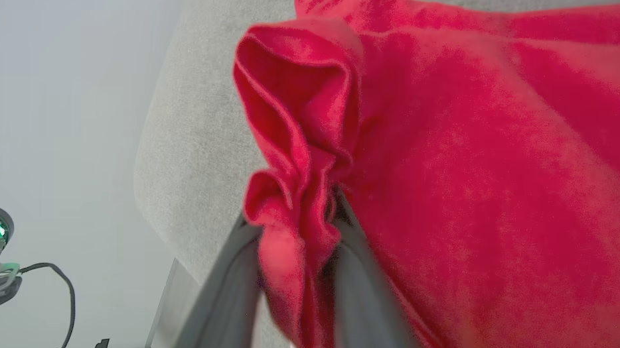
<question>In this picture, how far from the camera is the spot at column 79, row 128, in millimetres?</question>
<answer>It's roughly 592 millimetres from the lens.</answer>
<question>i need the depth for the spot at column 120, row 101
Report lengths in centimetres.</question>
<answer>It's 60.4 centimetres away.</answer>
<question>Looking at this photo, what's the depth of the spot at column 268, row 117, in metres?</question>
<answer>It's about 0.089 metres away.</answer>
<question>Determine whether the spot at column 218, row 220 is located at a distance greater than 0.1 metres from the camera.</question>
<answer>yep</answer>
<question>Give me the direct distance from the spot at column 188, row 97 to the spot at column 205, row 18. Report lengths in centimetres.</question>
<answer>Best guess: 10.2 centimetres.</answer>
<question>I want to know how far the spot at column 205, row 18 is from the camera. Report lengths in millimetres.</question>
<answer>Approximately 367 millimetres.</answer>
